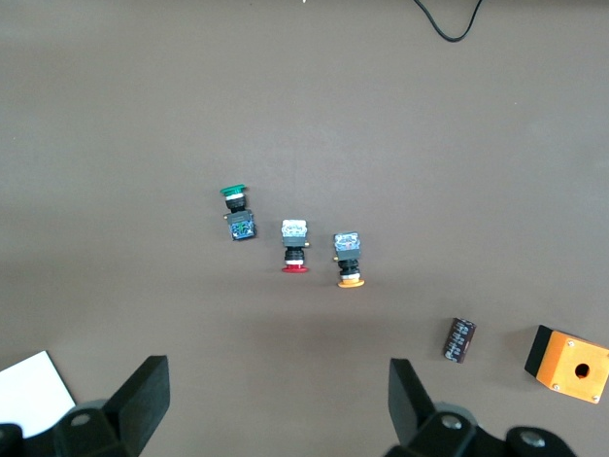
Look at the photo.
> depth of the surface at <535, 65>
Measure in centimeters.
Roughly 55.4 cm
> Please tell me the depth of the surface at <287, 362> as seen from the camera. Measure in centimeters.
Roughly 58.6 cm
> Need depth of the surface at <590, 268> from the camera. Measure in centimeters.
Roughly 56.8 cm
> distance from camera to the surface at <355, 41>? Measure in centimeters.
Roughly 55.8 cm
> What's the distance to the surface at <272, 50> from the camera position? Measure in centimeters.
Roughly 56.1 cm
